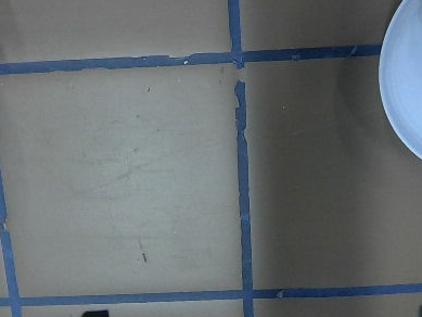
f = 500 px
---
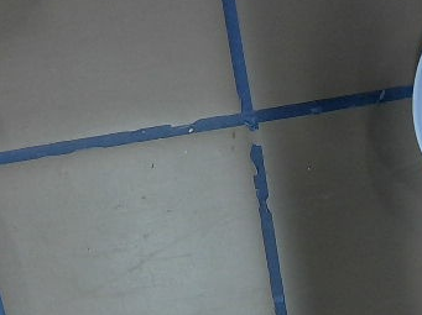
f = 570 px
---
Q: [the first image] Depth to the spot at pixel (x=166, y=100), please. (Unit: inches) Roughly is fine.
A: The camera is 18 inches from the spot at pixel (x=166, y=100).
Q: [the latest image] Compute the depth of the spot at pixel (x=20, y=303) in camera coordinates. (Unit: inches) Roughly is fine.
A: Roughly 19 inches.
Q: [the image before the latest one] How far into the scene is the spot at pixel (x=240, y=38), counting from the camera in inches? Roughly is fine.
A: It's about 18 inches away.
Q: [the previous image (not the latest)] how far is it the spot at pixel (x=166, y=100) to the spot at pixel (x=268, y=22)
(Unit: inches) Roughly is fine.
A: Estimated: 5 inches.
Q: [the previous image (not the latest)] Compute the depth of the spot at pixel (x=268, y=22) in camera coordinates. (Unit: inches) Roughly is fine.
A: 17 inches or so.
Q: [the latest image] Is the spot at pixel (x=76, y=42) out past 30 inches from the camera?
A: no
